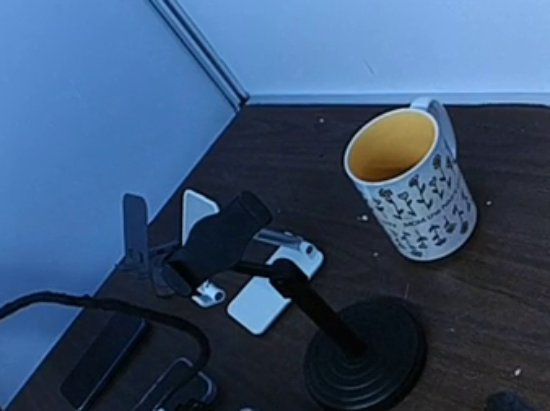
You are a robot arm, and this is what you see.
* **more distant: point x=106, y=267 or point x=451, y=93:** point x=106, y=267
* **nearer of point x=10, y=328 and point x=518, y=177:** point x=518, y=177
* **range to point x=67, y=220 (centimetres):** 79.8
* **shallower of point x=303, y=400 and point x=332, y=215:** point x=303, y=400
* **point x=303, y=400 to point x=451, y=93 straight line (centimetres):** 40.3
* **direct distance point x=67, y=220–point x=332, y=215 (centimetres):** 41.7
